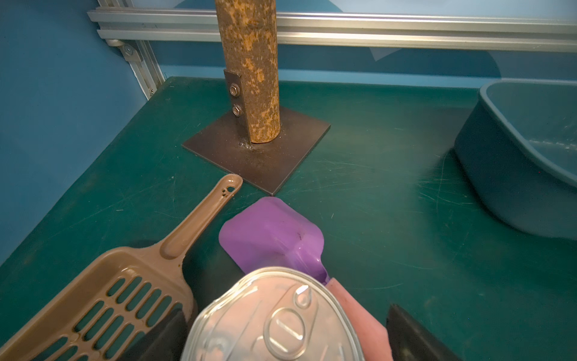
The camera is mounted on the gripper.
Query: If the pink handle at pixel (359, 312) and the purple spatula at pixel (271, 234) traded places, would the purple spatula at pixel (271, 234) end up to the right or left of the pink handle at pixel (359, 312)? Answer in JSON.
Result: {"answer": "right"}
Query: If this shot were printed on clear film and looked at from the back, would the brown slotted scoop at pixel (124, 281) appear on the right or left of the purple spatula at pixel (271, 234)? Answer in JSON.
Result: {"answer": "right"}
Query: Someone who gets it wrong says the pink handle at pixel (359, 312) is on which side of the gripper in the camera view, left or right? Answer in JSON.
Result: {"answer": "left"}
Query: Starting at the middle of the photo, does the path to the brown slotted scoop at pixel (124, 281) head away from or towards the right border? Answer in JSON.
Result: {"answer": "away from"}
